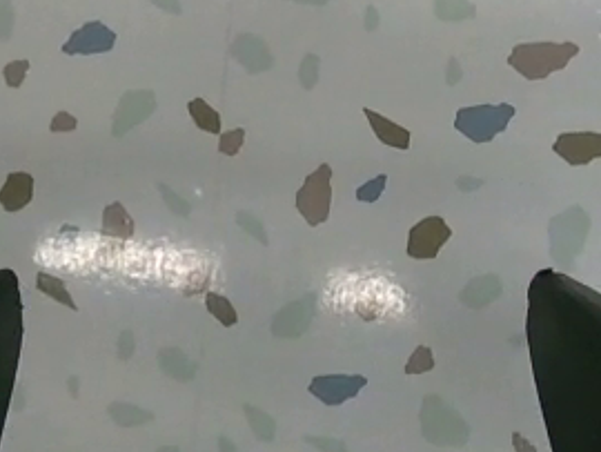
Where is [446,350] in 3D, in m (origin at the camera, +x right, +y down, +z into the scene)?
(0.048, 0.041, 0.295)

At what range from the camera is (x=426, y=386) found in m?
0.298

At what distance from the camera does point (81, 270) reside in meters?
0.311

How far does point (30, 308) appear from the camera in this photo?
0.317m

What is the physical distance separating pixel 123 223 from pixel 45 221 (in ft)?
0.096

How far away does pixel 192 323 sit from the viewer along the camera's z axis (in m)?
0.307

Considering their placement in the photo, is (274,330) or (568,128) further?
(274,330)

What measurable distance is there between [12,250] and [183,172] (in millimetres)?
71

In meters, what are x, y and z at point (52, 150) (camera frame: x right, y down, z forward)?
(-0.087, -0.027, 0.305)

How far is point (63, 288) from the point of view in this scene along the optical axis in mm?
313

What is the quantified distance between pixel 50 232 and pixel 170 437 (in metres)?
0.085

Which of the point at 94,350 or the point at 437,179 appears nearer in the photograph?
the point at 437,179

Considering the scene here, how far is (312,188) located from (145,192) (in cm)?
5.8

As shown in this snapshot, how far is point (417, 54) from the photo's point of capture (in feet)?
0.919

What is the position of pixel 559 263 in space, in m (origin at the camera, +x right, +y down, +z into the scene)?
(0.083, 0.012, 0.284)

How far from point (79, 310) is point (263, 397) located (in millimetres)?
73

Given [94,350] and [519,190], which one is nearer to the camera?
[519,190]

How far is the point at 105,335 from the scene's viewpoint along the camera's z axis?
0.314 meters

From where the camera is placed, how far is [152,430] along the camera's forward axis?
317 mm

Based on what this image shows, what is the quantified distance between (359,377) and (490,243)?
6.4 centimetres

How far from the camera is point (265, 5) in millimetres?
285
